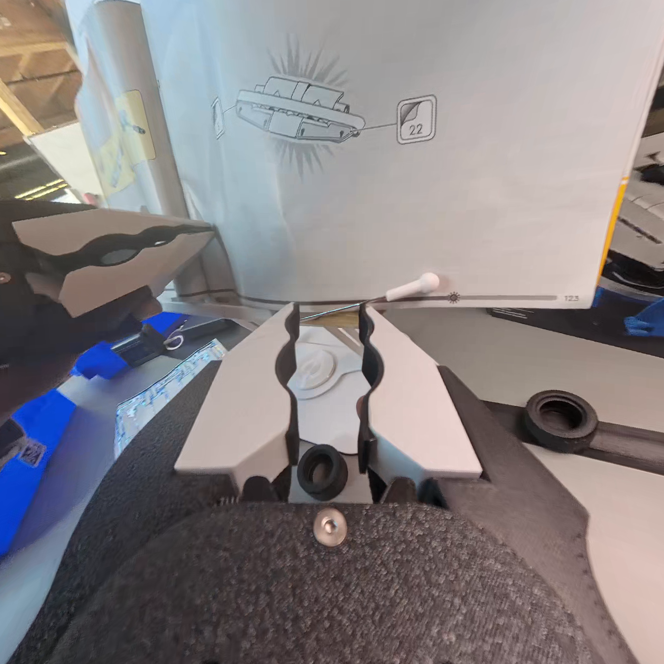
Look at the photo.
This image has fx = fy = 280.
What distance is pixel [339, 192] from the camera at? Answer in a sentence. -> That's 142 millimeters.
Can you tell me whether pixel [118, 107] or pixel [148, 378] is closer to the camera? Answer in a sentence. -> That would be pixel [118, 107].
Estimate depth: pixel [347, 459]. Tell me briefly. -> About 267 millimeters from the camera.
